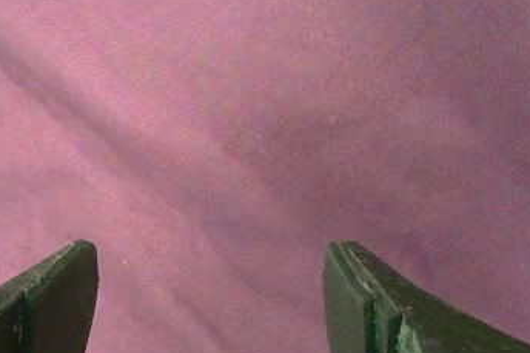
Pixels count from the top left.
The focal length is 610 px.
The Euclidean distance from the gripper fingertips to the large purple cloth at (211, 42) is 3.4 inches.
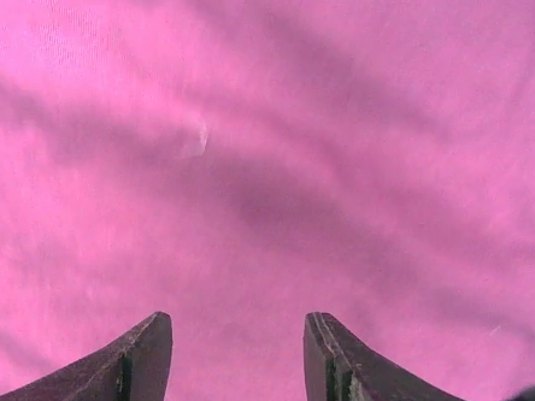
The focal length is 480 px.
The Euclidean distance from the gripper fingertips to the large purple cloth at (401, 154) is 3.5 inches.
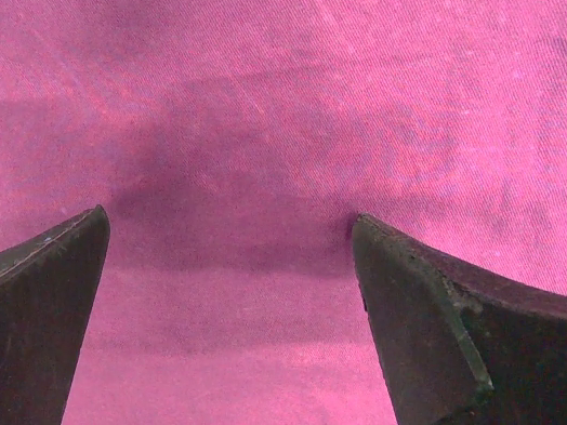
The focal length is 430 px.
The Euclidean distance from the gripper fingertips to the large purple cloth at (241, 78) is 2.0 inches.
